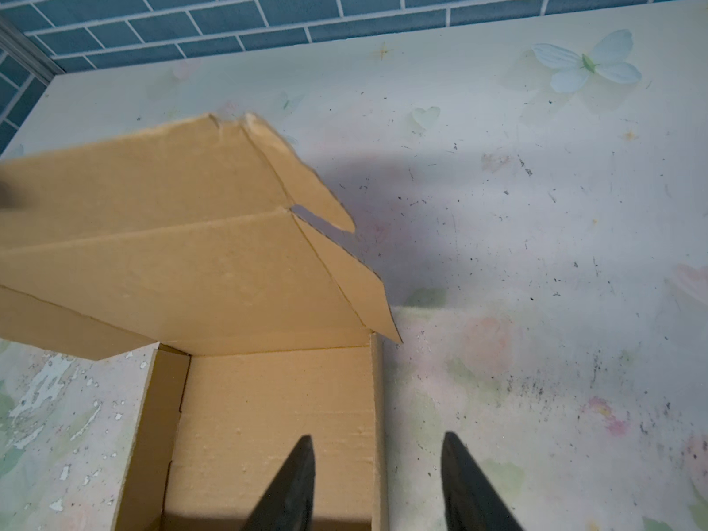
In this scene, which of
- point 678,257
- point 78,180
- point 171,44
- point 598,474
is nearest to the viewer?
point 78,180

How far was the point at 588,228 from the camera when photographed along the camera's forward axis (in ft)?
0.86

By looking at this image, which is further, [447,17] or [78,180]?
[447,17]

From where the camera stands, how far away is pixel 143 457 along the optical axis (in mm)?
250

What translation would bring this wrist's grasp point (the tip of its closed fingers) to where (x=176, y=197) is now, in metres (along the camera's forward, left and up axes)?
(0.019, 0.068, 0.076)

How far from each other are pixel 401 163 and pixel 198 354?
0.29 metres

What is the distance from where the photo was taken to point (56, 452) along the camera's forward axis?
312mm

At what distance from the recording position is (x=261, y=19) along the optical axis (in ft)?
1.64

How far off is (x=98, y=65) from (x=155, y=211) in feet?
2.51

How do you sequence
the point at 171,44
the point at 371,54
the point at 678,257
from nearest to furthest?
1. the point at 678,257
2. the point at 371,54
3. the point at 171,44

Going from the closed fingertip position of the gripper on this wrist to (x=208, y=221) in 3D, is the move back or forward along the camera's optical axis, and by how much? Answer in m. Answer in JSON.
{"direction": "forward", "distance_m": 0.031}

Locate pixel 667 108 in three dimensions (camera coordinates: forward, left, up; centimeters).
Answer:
(28.9, -32.0, 15.0)

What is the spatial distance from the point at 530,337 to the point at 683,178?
0.675 feet

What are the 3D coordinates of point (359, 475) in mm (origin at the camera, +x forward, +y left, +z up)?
(232, -6, -156)

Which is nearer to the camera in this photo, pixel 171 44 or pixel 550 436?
pixel 550 436

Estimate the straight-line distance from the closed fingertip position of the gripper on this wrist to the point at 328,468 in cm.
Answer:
18.0

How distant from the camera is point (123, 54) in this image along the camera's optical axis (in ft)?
2.01

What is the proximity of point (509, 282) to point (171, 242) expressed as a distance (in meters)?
0.26

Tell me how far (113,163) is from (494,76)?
405 millimetres

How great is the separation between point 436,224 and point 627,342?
0.18 metres

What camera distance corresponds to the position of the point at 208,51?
1.860 feet

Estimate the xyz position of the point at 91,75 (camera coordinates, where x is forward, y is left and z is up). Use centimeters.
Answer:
(60.3, 48.1, 32.8)

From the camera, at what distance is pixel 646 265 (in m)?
0.24

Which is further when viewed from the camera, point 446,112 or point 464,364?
point 446,112

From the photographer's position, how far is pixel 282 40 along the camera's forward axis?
0.52 m

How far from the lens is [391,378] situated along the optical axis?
25.5 centimetres

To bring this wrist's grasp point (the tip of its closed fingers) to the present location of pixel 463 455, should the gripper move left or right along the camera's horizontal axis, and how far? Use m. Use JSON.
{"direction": "right", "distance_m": 0.025}
